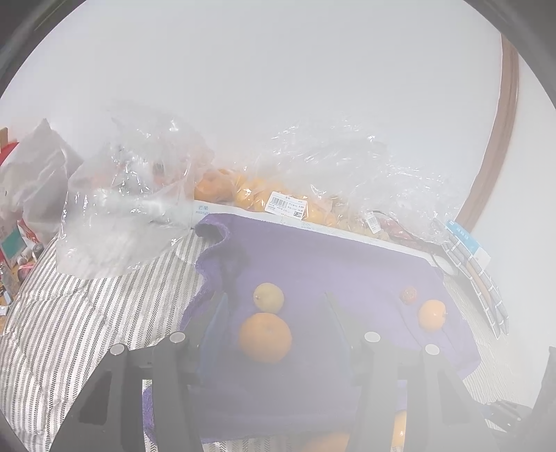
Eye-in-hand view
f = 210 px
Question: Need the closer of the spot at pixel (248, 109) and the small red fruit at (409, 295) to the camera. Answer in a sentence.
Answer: The nearer one is the small red fruit at (409, 295).

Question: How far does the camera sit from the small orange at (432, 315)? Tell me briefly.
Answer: Around 197 mm.

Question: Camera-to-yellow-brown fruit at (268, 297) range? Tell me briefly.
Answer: Somewhere near 177 mm.

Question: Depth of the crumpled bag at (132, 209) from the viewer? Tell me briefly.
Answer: 168 mm, roughly.

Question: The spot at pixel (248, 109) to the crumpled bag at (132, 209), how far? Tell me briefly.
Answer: approx 262 mm

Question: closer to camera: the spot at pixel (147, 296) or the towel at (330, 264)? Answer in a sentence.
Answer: That's the spot at pixel (147, 296).

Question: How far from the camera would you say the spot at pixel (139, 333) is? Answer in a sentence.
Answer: It's roughly 137 mm from the lens.

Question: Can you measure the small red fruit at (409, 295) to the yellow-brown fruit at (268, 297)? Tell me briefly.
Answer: 197 mm or so.

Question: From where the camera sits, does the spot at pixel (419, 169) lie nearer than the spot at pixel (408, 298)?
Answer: No.

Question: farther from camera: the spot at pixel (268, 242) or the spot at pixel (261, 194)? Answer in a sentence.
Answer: The spot at pixel (261, 194) is further.

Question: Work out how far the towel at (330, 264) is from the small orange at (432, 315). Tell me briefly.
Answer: 151 mm or so.

